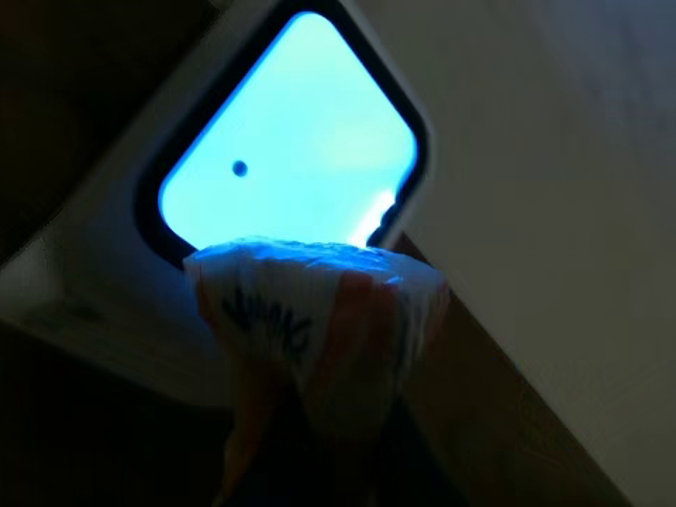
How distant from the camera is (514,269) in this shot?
0.290 metres

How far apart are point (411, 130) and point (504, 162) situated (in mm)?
95

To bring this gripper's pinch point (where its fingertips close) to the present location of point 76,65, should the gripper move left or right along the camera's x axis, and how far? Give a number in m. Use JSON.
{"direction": "left", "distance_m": 0.090}

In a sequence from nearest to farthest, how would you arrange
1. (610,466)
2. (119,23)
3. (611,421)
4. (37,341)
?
(37,341), (119,23), (611,421), (610,466)

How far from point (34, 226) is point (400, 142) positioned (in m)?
0.119

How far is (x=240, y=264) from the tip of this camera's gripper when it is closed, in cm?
3.8

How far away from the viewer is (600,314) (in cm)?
29.7

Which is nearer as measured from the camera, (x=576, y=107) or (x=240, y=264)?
(x=240, y=264)

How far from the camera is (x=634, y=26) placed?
0.507 ft

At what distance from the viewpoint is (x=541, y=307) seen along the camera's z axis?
1.031 feet

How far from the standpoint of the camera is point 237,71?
11.6cm

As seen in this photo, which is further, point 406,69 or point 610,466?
point 610,466

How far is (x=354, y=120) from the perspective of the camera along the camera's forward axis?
135 millimetres

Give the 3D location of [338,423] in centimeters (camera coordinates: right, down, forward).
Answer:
(0.0, 2.8, 7.6)

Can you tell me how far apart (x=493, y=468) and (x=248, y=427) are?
1.091 ft

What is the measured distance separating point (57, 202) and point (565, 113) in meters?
0.195

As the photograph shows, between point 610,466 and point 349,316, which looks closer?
point 349,316

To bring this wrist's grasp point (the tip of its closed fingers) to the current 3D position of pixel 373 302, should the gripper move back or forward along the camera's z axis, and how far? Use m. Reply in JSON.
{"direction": "back", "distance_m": 0.019}

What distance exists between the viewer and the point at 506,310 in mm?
333

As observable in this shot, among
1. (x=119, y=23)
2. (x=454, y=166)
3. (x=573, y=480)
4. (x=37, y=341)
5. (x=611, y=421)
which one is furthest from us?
(x=573, y=480)

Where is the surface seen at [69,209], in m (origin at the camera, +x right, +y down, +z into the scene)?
(-0.089, -0.015, 0.150)

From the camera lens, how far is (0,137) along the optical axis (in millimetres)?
138

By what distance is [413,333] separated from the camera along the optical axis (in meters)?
0.078

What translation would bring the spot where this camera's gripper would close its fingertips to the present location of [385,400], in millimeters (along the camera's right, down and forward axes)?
(10, -9, -16)

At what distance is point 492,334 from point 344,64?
0.294 meters

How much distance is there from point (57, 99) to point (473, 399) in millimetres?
319

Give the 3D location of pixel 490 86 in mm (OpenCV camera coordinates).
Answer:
(64, -70, 190)
